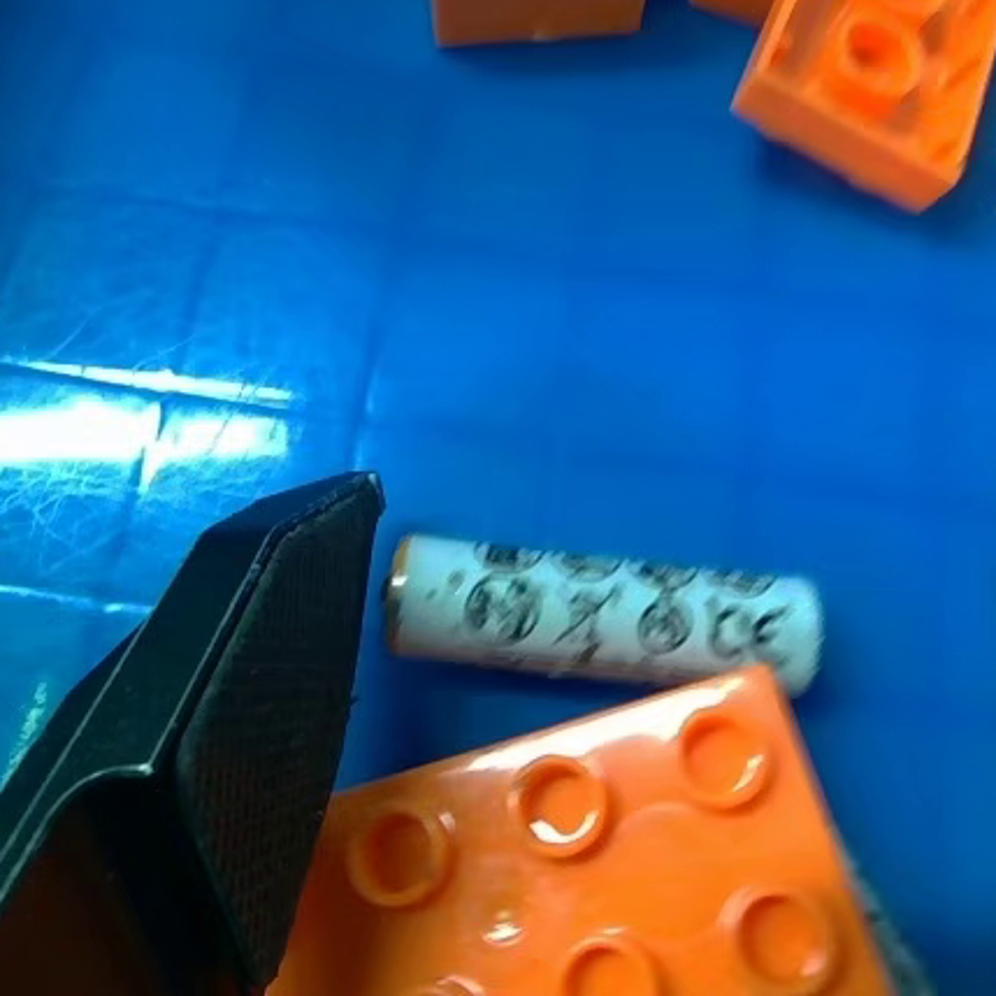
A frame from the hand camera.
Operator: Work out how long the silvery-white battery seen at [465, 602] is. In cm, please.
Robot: 4.7 centimetres
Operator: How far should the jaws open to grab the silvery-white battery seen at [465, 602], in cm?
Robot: 1.3 centimetres
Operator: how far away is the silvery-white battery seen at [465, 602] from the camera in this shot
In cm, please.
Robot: 9.8 centimetres
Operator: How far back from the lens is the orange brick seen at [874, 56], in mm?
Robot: 127 millimetres
